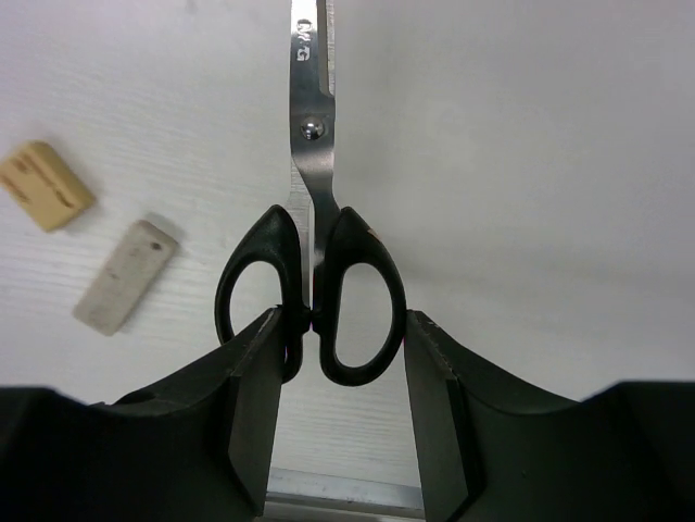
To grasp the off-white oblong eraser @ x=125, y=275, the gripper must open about 21 millimetres.
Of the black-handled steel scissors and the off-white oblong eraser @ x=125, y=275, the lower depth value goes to the black-handled steel scissors.
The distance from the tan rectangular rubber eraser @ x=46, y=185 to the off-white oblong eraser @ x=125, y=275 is 46 millimetres.
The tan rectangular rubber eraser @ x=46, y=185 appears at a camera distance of 168 millimetres.
